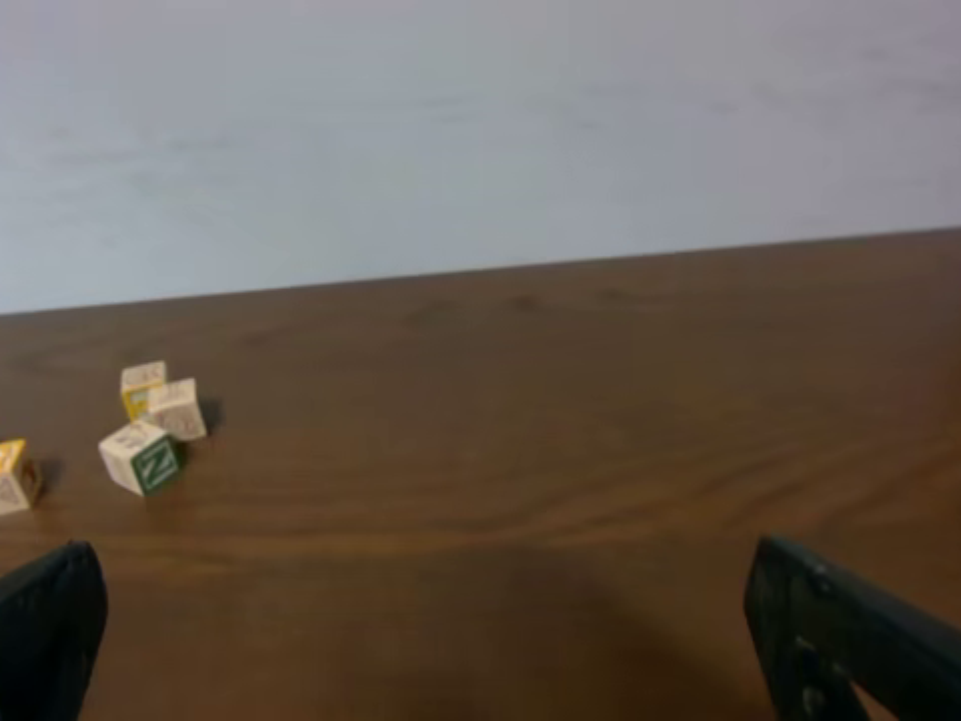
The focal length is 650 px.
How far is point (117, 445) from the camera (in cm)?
37.5
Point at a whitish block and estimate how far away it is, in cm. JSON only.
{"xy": [141, 459], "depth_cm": 37.1}
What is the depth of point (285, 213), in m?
0.582
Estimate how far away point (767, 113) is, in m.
0.553
